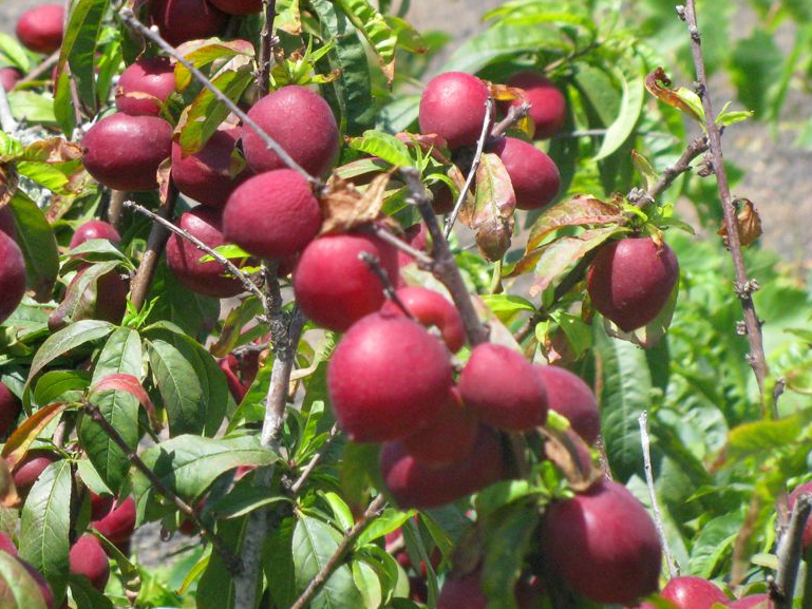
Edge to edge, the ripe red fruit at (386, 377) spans 5 cm.
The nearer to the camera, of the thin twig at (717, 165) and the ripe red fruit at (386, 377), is the ripe red fruit.
